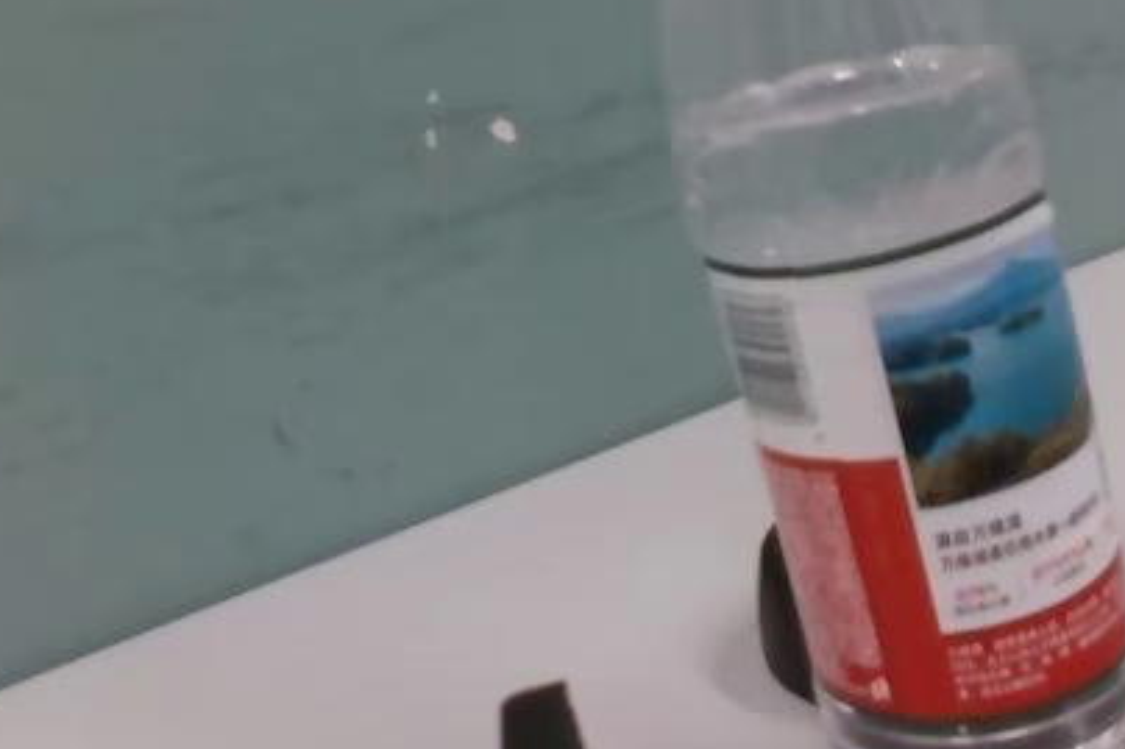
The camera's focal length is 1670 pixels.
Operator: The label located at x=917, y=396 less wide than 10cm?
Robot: yes
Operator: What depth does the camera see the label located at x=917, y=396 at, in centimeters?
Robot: 28.8cm
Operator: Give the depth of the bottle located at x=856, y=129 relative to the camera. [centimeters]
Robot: 27.9cm
